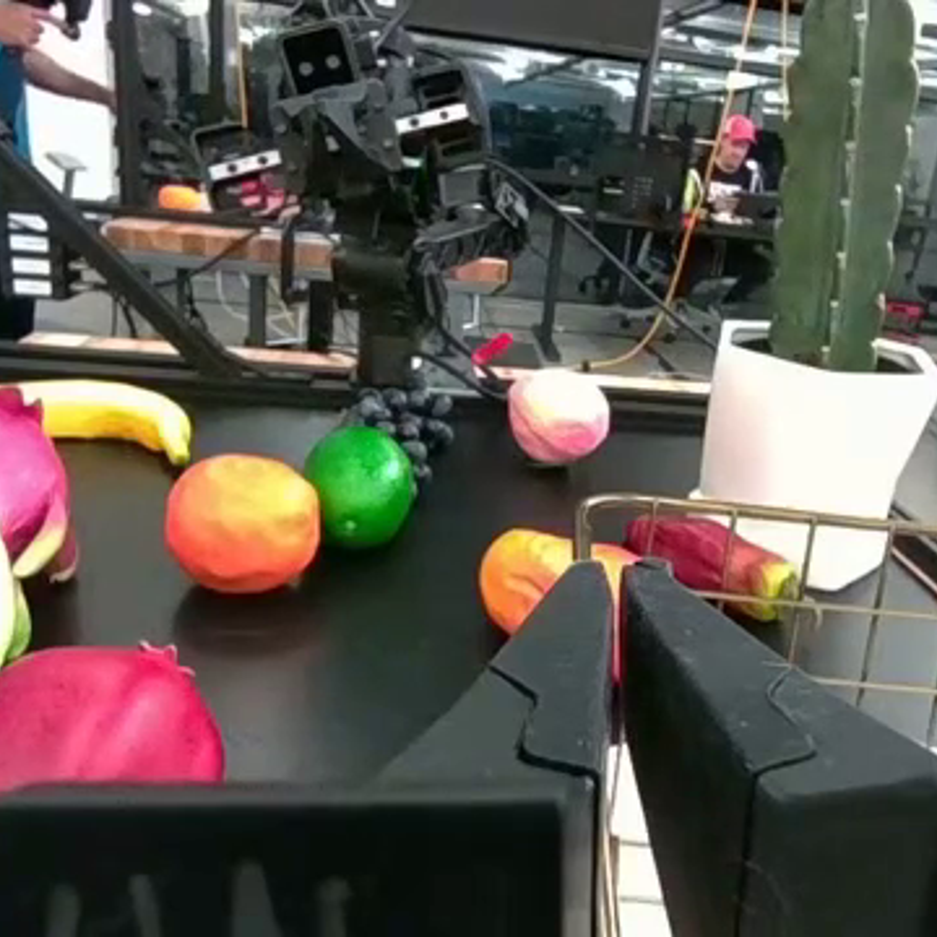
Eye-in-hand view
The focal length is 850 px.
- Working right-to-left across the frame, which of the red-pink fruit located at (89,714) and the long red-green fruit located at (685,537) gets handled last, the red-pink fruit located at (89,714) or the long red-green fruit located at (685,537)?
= the red-pink fruit
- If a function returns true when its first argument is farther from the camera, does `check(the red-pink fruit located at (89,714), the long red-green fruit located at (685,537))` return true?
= no
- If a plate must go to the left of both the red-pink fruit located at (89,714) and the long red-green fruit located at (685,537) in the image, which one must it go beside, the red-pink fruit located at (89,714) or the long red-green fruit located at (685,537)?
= the red-pink fruit
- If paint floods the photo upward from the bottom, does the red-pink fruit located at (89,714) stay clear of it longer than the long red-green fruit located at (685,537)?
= no
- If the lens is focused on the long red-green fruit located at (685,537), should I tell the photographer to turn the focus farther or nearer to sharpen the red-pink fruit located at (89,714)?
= nearer
